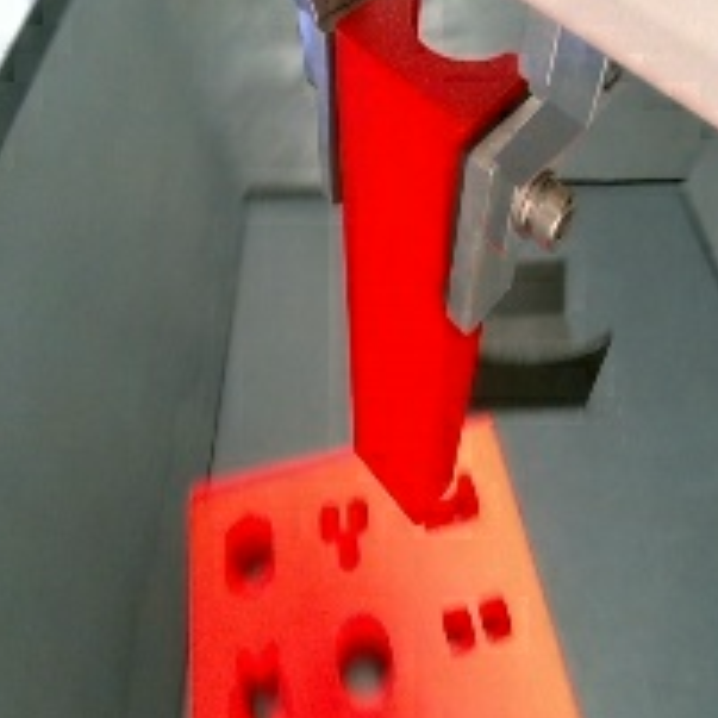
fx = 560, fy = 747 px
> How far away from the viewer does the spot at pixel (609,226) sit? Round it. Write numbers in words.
Sixty centimetres
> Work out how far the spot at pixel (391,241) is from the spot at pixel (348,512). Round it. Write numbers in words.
Twenty-seven centimetres
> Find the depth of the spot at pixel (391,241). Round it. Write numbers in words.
Fifteen centimetres
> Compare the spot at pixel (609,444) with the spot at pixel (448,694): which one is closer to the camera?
The spot at pixel (448,694)
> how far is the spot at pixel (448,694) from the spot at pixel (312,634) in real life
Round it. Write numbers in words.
Nine centimetres
